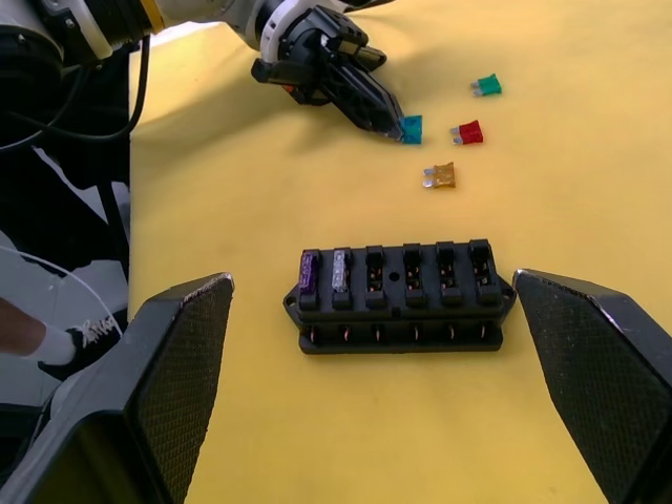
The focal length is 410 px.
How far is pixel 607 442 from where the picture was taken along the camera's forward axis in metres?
0.070

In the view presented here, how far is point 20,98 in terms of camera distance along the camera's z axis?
0.883 feet

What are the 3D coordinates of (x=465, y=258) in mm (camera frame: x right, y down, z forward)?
(60, 4, 182)

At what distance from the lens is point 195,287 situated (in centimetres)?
8.6

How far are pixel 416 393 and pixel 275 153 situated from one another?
0.184m

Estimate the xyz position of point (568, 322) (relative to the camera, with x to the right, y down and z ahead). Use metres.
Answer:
(0.048, 0.014, 0.081)

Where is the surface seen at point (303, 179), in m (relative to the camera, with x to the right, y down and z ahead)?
(-0.018, -0.046, 0.265)

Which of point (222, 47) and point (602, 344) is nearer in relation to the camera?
point (602, 344)

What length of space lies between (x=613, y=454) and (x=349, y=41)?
27.5 centimetres

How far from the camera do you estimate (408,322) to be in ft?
0.588

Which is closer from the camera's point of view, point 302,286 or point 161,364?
point 161,364

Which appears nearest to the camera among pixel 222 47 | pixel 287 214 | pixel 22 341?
pixel 287 214

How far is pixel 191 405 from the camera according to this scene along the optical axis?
0.076m

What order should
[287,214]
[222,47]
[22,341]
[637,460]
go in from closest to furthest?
[637,460] < [287,214] < [222,47] < [22,341]

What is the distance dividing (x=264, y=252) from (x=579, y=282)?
0.178m

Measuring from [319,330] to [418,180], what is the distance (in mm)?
112

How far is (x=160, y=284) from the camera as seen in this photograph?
24.1 centimetres

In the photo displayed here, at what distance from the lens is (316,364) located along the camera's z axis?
0.639 ft

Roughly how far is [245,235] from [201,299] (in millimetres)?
167

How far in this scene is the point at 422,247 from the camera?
0.190 metres

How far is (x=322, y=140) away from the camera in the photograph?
28.1cm

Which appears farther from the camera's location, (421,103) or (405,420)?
(421,103)

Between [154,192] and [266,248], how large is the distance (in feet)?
0.350
